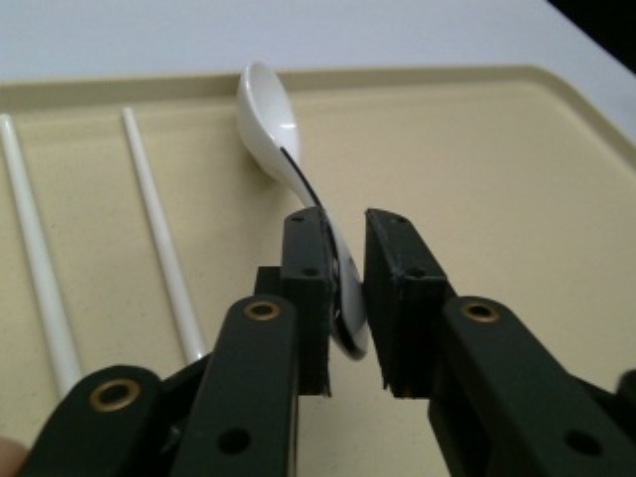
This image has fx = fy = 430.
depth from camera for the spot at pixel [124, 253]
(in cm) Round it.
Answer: 13 cm
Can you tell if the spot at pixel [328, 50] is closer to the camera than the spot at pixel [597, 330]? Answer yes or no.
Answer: No
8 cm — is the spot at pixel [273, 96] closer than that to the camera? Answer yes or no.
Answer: No
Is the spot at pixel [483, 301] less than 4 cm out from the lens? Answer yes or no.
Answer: No
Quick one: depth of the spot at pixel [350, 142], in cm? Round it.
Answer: 21 cm
